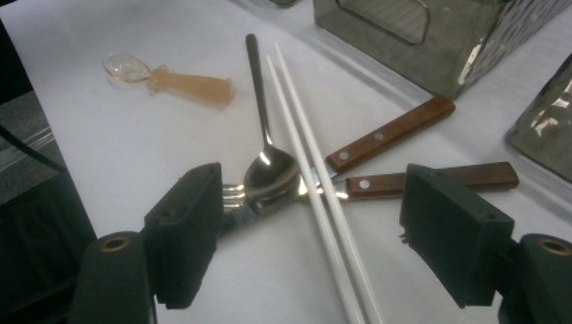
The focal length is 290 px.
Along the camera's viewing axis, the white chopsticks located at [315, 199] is 17.9 centimetres out.
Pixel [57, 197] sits 26.9 centimetres from the camera.
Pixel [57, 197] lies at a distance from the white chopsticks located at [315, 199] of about 24.7 centimetres.
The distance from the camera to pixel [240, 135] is 22.0 centimetres.
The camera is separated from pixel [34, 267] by 23.2 centimetres.
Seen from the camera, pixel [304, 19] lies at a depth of 28.7 centimetres.
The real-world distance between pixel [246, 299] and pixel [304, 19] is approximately 25.3 centimetres.
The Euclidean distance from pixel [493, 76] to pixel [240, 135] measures 19.6 centimetres.
